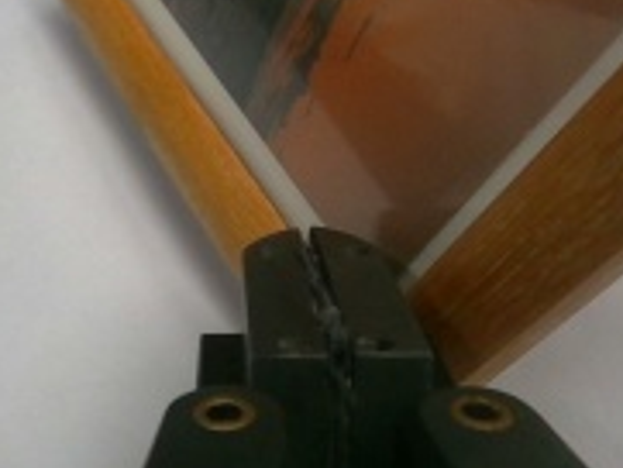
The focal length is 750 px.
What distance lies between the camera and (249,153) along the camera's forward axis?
12.1cm

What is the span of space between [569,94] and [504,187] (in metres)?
0.012

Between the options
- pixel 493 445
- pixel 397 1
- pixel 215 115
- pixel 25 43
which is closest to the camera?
pixel 493 445

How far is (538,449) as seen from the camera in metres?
0.064

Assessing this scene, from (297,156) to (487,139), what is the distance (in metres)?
0.029

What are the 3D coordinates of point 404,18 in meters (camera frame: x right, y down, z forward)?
(0.010, -0.025, 0.088)

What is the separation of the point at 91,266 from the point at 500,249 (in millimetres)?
80

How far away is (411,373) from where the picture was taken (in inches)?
2.84

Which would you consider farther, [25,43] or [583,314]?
[25,43]

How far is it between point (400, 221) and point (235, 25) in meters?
0.046

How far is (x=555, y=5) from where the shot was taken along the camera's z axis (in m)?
0.075

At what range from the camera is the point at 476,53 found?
0.269ft

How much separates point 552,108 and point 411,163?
0.018m

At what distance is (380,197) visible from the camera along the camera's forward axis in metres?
0.094

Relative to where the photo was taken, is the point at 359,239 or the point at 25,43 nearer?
the point at 359,239

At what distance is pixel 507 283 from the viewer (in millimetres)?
82

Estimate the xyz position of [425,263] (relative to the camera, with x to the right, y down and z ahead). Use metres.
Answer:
(0.013, 0.004, 0.090)

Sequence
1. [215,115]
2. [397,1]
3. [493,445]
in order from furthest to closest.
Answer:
[215,115] → [397,1] → [493,445]

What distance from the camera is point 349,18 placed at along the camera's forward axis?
0.093 meters

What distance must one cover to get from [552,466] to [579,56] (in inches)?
1.50

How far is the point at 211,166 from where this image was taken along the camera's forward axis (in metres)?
0.115

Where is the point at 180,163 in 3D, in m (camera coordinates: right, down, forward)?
(-0.023, -0.012, 0.128)

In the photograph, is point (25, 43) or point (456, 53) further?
point (25, 43)
